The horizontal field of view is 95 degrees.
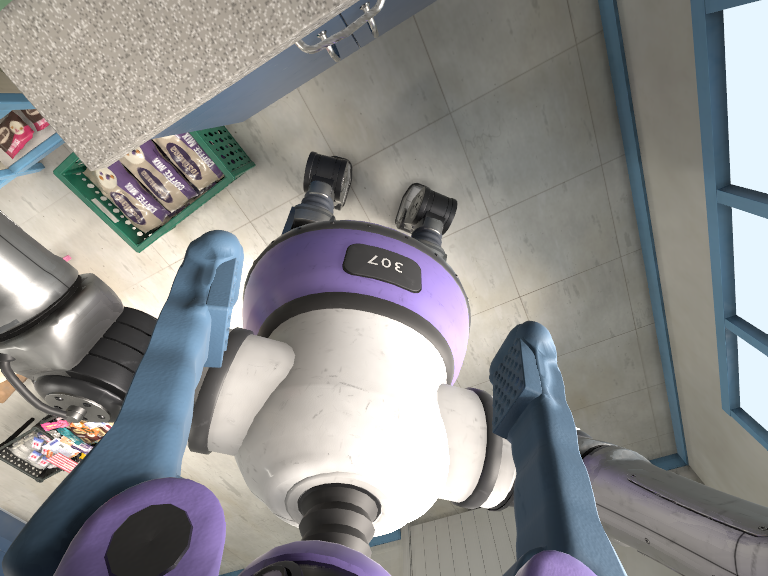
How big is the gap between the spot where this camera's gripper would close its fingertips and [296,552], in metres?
0.200

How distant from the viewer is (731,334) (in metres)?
1.182

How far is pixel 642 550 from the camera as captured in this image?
282 mm

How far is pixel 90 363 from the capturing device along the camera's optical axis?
0.319m

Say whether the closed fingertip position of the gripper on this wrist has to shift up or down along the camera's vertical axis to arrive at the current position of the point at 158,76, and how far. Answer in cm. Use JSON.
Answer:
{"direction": "up", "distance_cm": 30.6}

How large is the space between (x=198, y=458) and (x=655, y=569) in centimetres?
265.7

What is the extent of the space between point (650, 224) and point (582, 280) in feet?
1.116

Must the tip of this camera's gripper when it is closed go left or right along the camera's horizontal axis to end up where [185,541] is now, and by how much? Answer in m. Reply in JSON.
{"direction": "left", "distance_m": 0.024}

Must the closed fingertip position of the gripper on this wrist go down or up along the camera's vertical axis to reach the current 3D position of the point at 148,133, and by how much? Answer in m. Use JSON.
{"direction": "up", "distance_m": 0.242}

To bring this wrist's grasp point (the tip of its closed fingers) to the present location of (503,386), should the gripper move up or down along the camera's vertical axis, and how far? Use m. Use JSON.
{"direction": "down", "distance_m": 0.026}

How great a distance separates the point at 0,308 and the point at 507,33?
143.8cm

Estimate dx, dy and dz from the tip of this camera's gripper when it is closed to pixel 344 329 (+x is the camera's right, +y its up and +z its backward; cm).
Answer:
(-4.3, -4.0, -26.8)

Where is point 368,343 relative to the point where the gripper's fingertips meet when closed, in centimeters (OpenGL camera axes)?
(-1.5, -5.4, -25.6)

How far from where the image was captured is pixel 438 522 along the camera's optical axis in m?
2.526

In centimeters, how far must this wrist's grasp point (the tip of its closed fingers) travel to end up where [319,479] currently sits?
23.9

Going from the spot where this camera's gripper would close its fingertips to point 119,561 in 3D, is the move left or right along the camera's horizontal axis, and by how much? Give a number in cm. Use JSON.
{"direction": "left", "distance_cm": 3.0}

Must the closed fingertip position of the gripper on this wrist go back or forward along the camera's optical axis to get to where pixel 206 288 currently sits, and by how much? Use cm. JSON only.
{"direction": "back", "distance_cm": 3.9}

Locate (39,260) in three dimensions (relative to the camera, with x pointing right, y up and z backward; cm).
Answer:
(-28.3, 2.3, -29.0)

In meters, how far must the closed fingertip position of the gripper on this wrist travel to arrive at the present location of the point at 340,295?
0.310

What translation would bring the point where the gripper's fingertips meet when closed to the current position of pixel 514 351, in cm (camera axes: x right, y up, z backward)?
(4.9, -1.5, 1.0)
